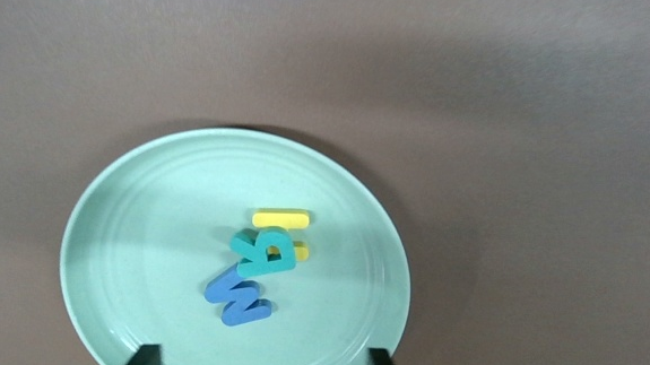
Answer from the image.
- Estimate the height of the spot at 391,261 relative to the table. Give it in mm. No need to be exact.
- Measured up from the table, the spot at 391,261 is at 20 millimetres.
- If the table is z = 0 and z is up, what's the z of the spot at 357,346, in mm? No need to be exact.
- The spot at 357,346 is 16 millimetres above the table.
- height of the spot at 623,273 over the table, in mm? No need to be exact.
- The spot at 623,273 is 0 millimetres above the table.
